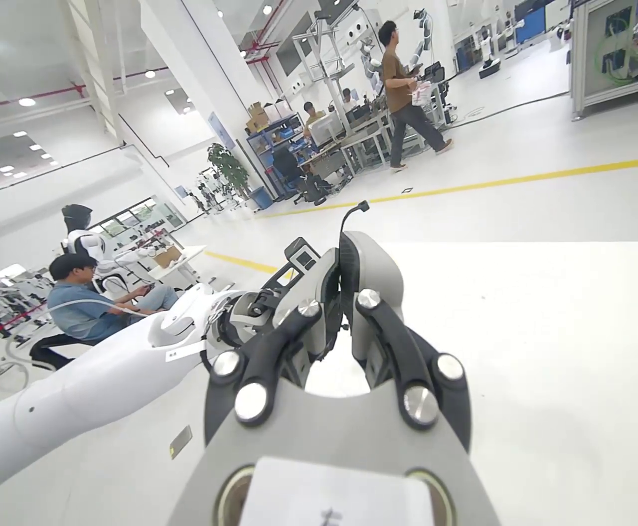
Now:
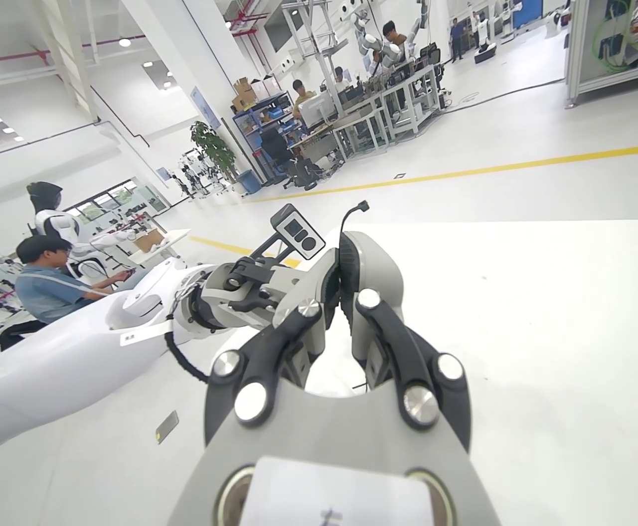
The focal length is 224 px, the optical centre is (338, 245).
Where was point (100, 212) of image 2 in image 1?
[122, 229]
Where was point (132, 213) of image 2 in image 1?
[151, 229]
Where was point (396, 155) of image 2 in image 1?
[403, 170]
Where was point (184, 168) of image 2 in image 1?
[200, 186]
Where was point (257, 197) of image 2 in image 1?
[269, 212]
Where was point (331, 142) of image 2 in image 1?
[340, 159]
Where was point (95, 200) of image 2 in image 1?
[118, 217]
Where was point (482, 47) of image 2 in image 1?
[486, 62]
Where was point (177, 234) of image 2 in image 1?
[193, 250]
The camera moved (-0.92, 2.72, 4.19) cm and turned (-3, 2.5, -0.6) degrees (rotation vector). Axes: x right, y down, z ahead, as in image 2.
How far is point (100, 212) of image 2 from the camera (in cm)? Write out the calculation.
Match in image 1: (122, 229)
Lens distortion: small
With the camera's turn undone = (122, 229) rotated by (3, -2.5, 0.6) degrees = (101, 214)
Disparity in y = 214 - 212 = 2 px, too small to triangulate
Depth by eye ≈ 526.1 cm
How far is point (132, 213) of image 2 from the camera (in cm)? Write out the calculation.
Match in image 1: (151, 229)
Lens distortion: small
With the camera's turn undone = (151, 229) rotated by (3, -2.5, 0.6) degrees = (133, 214)
Disparity in x = 133 - 132 = 1 px, too small to triangulate
Depth by eye ≈ 538.3 cm
